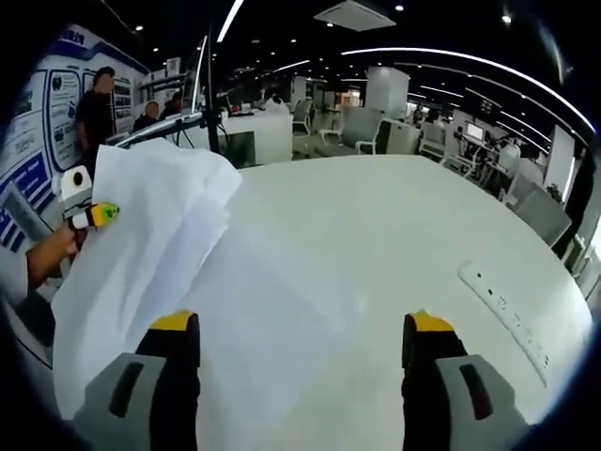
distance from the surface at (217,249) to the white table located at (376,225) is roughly 9 in
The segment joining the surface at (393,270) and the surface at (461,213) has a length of 12 in.
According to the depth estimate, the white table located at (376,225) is 11 in from the camera.
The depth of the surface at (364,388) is 4 in.
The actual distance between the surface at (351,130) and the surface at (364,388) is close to 90 in.
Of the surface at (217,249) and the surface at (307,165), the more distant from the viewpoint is the surface at (307,165).
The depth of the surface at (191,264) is 7 in.
